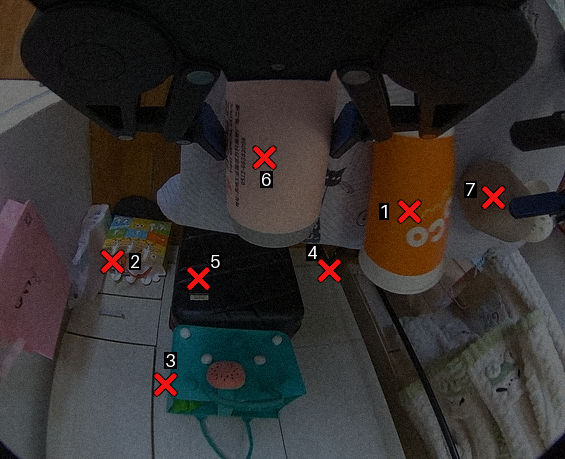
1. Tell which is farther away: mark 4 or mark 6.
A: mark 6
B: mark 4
B
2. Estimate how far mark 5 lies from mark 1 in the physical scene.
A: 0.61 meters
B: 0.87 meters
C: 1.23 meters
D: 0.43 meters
A
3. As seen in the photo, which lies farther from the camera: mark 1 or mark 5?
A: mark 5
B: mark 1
A
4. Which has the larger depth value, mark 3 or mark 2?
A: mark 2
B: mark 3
A
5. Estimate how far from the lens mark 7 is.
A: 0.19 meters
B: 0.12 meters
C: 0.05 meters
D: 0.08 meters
A
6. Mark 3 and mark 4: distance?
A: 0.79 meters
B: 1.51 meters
A
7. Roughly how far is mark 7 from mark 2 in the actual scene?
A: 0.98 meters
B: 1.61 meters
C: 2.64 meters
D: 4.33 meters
A
